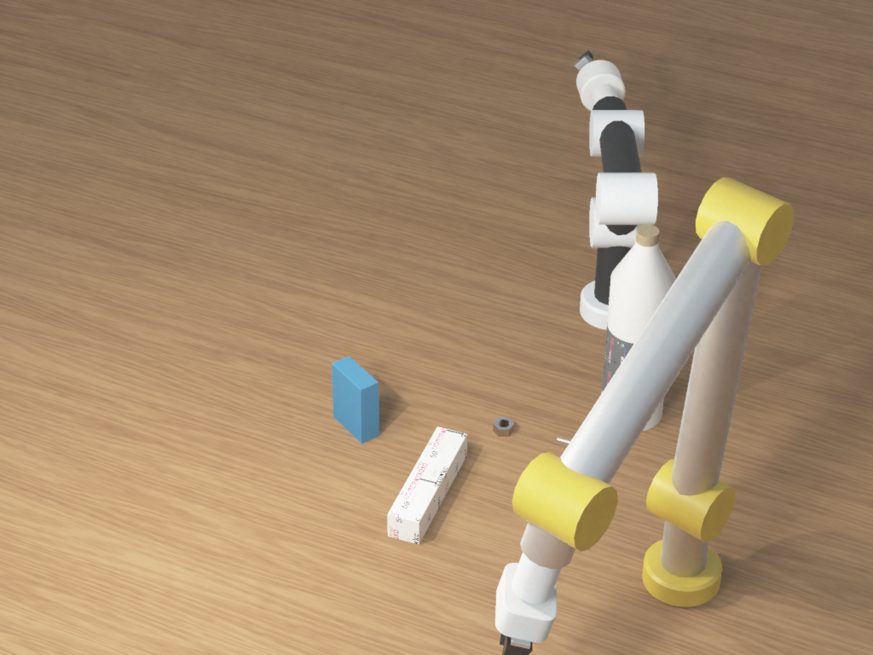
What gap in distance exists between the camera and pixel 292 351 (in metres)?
2.803

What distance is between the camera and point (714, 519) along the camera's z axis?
7.616 feet

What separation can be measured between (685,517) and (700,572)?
11.5cm

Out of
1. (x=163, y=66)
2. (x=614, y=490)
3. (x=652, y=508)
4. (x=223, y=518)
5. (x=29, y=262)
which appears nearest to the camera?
(x=614, y=490)

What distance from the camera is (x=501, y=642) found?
2.130m

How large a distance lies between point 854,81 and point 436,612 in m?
1.552

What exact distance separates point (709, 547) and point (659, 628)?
134 mm

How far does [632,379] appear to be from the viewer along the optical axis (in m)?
2.017

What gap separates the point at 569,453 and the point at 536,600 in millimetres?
172

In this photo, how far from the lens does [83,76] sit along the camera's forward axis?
3.450 m

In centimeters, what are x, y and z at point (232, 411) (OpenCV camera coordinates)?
(-29.0, 11.9, 269.1)

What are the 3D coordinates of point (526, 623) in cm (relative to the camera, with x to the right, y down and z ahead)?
(9.6, 31.7, 203.1)

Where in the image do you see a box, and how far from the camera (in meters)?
(427, 485), 2.509 meters

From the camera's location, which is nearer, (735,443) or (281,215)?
(735,443)

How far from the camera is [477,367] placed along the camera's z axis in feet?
9.116

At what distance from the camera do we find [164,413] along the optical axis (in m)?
2.687

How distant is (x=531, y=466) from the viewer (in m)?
1.976

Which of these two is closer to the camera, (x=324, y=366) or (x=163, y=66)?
(x=324, y=366)
